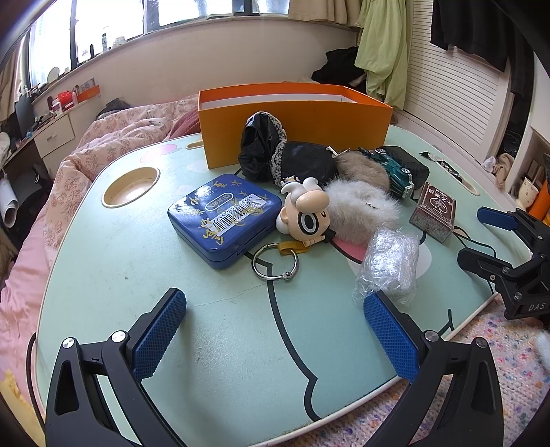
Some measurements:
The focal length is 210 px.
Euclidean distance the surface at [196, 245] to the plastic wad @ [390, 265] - 114 millimeters
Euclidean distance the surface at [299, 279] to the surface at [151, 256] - 104 millimeters
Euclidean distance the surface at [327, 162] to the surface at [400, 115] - 1182 millimeters
